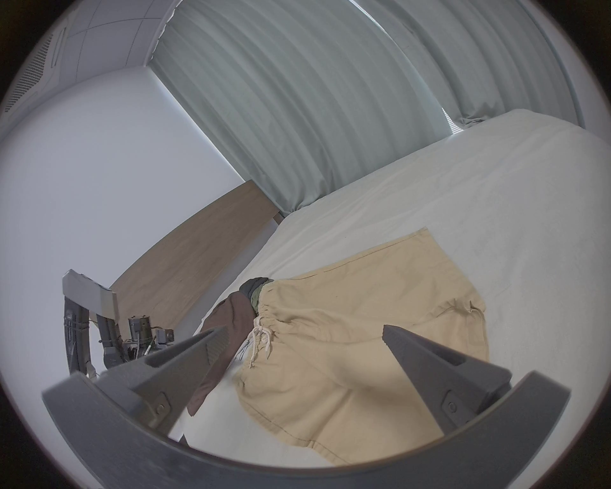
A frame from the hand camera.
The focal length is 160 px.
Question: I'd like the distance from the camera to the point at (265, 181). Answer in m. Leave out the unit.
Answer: 1.359

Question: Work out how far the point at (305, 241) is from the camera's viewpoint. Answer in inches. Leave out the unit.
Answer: 28.8

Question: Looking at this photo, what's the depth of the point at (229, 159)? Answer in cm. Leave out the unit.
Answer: 129.1

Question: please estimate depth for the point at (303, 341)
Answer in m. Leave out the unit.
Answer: 0.250

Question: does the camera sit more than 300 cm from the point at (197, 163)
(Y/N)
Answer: N

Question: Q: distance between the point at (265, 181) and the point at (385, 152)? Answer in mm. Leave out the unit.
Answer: 969

